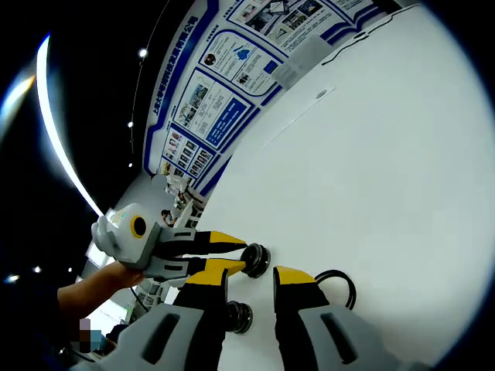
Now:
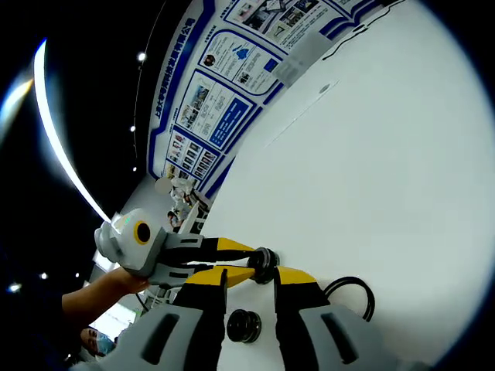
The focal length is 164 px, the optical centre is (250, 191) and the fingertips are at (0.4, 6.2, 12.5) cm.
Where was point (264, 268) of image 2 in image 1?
[256, 263]
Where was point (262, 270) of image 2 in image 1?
[254, 264]
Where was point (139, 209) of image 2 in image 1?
[135, 204]
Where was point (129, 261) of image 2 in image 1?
[125, 255]
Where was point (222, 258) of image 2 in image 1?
[214, 250]
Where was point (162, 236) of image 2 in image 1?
[156, 230]
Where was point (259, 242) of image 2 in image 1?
[252, 237]
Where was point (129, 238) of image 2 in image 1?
[126, 232]
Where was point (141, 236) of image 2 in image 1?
[137, 229]
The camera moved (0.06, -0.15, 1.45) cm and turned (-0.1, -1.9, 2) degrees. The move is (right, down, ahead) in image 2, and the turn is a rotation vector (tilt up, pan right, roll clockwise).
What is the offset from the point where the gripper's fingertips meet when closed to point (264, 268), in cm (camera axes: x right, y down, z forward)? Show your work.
Match in image 1: (256, 263)
Lens distortion: small
With the camera's turn undone = (256, 263) rotated by (0.1, 1.9, -2) degrees = (264, 262)
Shift in y = 262 - 268 = -6 px, too small to triangulate
Depth by eye ≈ 16.2 cm
Right of the camera ≈ 1.5 cm
Down from the camera ≈ 8.4 cm
Offset = (right, down, depth) - fingertips = (1.5, 8.4, 16.2) - (0.4, 6.2, 12.5) = (1.1, 2.2, 3.7) cm
Between the fingers? no
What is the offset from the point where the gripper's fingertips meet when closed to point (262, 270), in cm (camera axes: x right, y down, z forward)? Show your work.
Match in image 1: (254, 264)
Lens distortion: small
With the camera's turn undone = (254, 264) rotated by (0.1, 1.9, -2) degrees = (262, 263)
Shift in y = 263 - 270 = -7 px, too small to triangulate
Depth by eye ≈ 16.2 cm
Right of the camera ≈ 1.3 cm
Down from the camera ≈ 8.5 cm
Offset = (right, down, depth) - fingertips = (1.3, 8.5, 16.2) - (0.4, 6.2, 12.5) = (0.9, 2.3, 3.7) cm
Between the fingers? no
